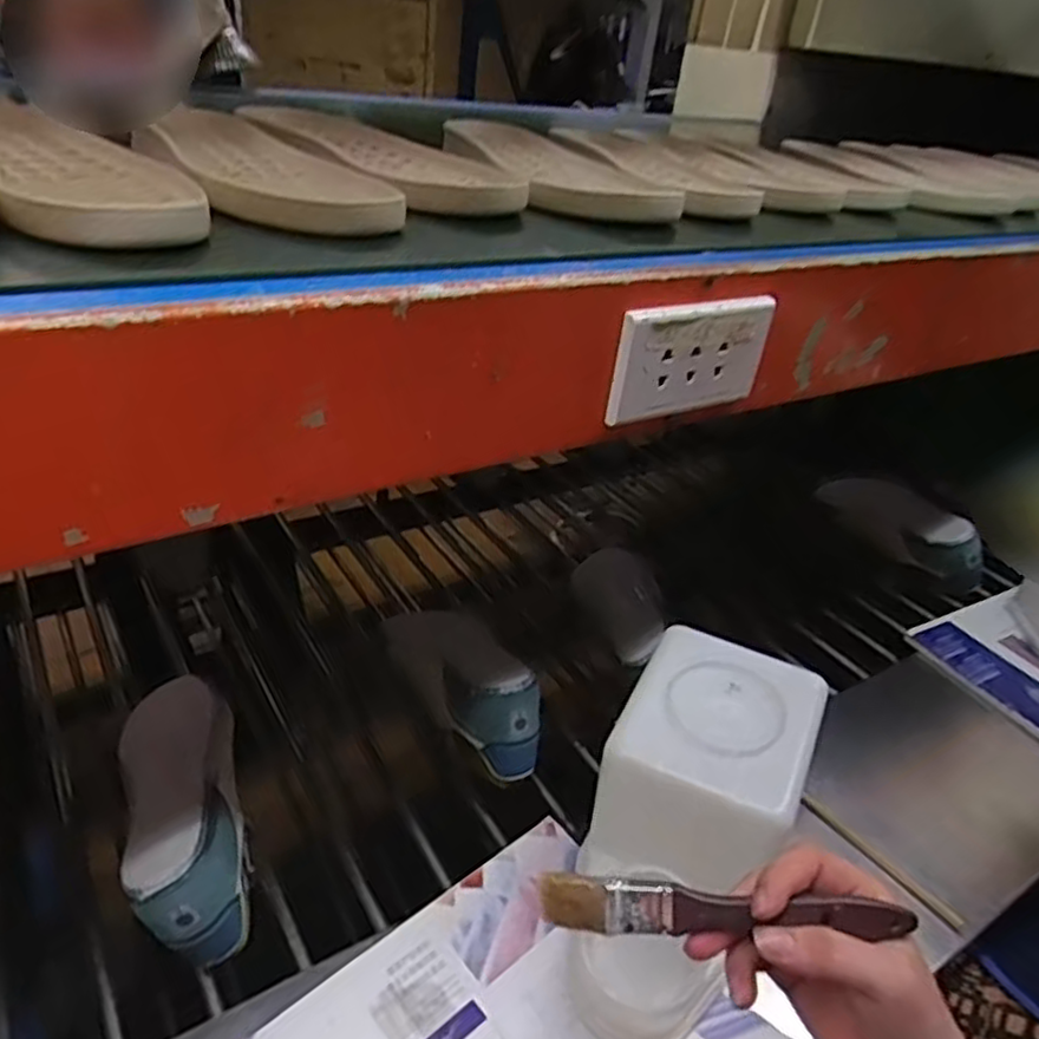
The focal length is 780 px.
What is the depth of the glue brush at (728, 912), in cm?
37.6
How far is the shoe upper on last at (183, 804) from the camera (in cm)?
64.8
